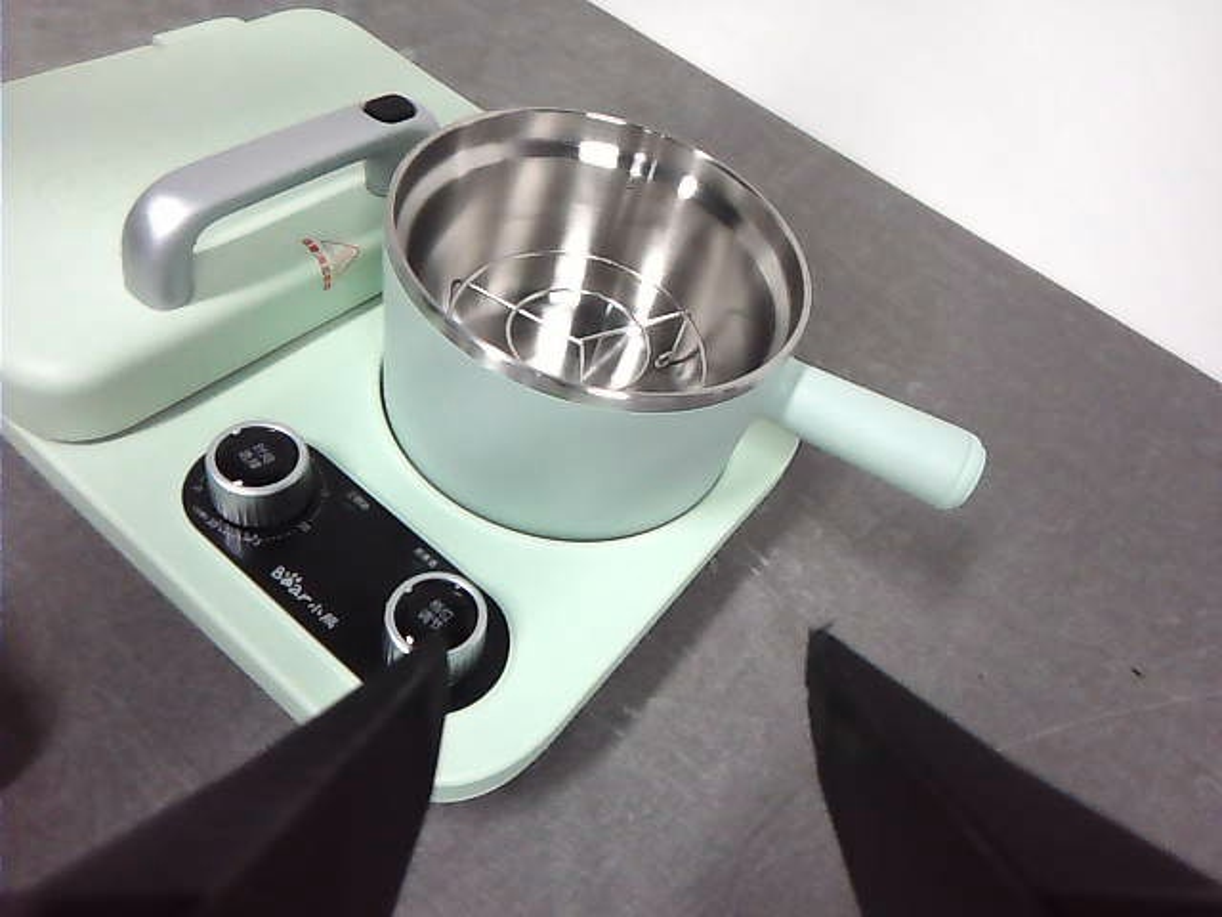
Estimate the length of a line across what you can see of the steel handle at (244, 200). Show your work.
Physical span: about 12.9 cm
Edge pixels: (123, 268), (414, 107)
Apparent span = sqrt((414 - 123)^2 + (268 - 107)^2) = 333 px
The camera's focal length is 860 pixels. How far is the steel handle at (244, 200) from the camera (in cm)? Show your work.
Distance = focal length * physical span / apparent span = 860 * 12.9 / 333 = 33.3 cm
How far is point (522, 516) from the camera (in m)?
0.321
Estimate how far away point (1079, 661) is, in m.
0.427
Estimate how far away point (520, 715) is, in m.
0.286
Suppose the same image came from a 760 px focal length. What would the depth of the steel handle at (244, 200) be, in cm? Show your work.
Distance = focal length * physical span / apparent span = 760 * 12.9 / 333 = 29.4 cm
